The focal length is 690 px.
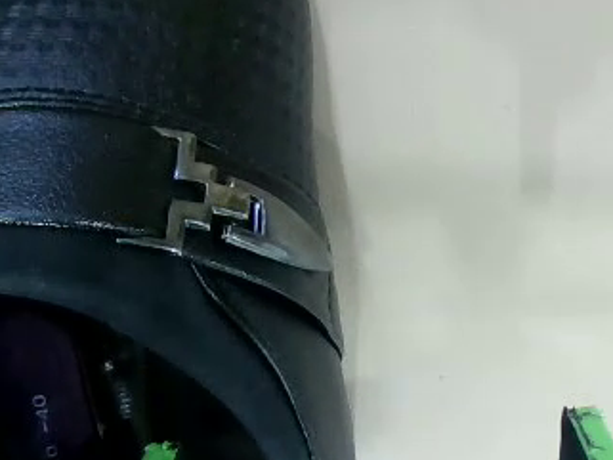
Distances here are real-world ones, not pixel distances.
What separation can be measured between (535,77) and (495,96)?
1.2cm

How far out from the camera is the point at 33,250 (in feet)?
0.34

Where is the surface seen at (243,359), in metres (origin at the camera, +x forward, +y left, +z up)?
(0.116, 0.011, -0.022)

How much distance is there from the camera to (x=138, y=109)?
120 millimetres

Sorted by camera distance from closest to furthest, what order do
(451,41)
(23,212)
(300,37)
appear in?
(23,212), (300,37), (451,41)

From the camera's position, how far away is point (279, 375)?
12.1cm

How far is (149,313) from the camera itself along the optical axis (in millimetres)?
107

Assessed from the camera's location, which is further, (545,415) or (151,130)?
(545,415)

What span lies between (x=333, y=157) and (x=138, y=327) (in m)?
0.10

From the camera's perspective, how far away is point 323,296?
140 millimetres

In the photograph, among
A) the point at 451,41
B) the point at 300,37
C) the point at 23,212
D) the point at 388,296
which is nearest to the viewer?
the point at 23,212

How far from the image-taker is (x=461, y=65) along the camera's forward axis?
0.18 metres

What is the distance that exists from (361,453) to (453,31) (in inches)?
5.20

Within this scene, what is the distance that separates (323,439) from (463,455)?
0.10 meters

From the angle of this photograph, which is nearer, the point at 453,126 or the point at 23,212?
the point at 23,212

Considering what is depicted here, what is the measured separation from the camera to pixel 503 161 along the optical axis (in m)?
0.19

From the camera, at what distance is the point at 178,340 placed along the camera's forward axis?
109mm

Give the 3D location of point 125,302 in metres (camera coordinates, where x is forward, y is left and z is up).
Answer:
(0.106, 0.028, -0.011)

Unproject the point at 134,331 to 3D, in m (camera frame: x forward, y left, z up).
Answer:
(0.107, 0.027, -0.016)

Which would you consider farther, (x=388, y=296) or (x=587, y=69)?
(x=388, y=296)

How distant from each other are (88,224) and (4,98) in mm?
31

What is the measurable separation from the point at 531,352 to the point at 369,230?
0.205ft

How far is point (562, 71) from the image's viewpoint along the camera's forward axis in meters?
0.18
